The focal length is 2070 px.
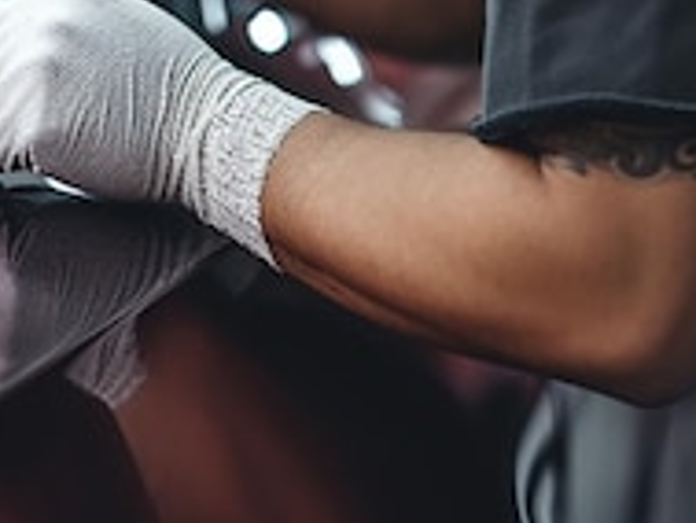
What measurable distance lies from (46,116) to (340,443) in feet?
0.77

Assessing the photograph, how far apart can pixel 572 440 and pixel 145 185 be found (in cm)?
41

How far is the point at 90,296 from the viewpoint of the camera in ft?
3.27

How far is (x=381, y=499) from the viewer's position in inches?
41.1

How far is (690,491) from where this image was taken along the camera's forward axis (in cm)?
184

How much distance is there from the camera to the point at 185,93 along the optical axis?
1.18m

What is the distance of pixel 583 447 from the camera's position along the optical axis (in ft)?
4.78

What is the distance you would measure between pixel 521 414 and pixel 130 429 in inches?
17.5

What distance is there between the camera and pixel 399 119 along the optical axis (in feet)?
5.11

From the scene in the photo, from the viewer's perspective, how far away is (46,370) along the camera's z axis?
91 centimetres

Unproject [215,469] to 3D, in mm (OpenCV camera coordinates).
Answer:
(-60, 94, 945)

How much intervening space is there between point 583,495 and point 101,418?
0.60m

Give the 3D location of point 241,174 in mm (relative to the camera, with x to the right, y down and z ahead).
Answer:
(-58, -47, 1127)

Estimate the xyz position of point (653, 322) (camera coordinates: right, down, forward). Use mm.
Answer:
(148, 29, 1044)

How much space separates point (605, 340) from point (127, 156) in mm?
281

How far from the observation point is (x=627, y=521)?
62.7 inches

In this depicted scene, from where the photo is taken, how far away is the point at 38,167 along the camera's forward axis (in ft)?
3.70

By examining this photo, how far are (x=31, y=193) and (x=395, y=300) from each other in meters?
0.21
